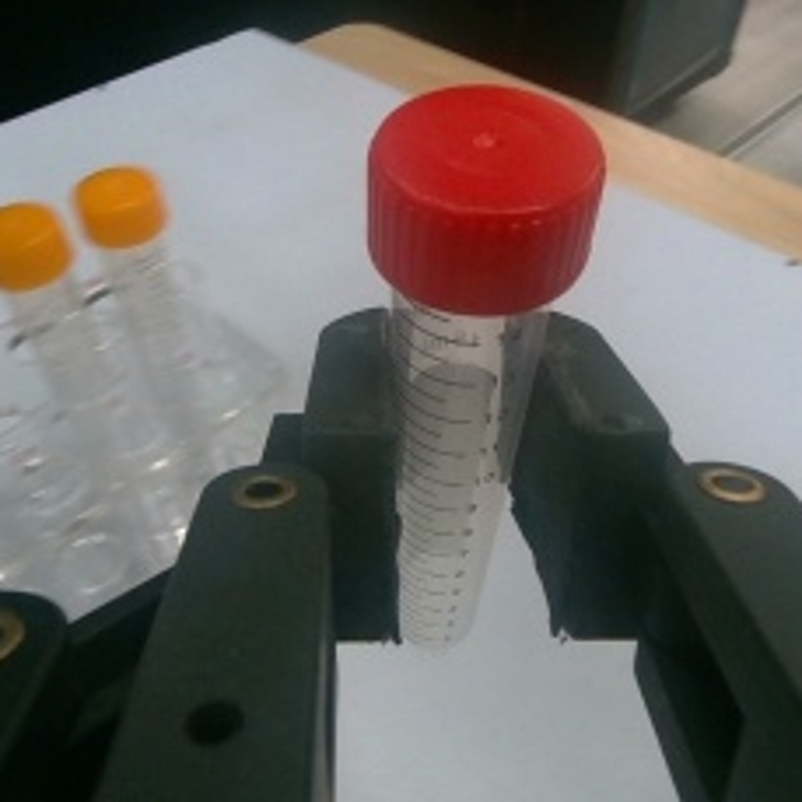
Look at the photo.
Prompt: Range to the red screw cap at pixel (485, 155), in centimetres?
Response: 5.9 cm

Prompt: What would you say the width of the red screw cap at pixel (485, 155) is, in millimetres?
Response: 18 mm

